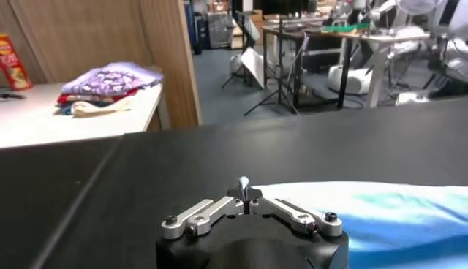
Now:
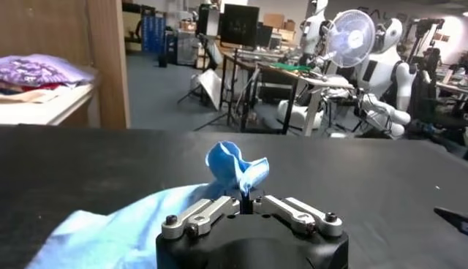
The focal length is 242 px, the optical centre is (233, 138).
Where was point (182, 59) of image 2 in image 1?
[215, 42]
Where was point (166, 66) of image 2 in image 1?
[201, 52]
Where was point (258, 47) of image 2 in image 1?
[297, 14]
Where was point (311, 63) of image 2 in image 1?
[364, 18]
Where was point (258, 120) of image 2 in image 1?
[308, 92]
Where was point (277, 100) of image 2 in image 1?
[324, 67]
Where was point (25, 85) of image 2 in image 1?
[114, 95]
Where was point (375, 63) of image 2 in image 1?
[456, 1]
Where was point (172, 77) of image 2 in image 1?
[209, 63]
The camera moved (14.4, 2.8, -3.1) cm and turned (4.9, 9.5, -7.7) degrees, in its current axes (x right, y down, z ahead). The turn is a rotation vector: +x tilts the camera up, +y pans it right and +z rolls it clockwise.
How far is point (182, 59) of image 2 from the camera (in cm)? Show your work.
Same point in image 1: (215, 42)
Lens distortion: small
Corrected for the turn = (215, 42) rotated by (-4.9, -9.5, 7.7) degrees = (187, 59)
Shift in x = 187 - 182 = 5 px, too small to triangulate
Depth by eye: about 585.5 cm
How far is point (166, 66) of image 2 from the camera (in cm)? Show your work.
Same point in image 1: (201, 52)
Lens distortion: small
Corrected for the turn = (201, 52) rotated by (-4.9, -9.5, 7.7) degrees = (171, 66)
Shift in x = 171 - 166 = 5 px, too small to triangulate
Depth by eye: about 557.9 cm
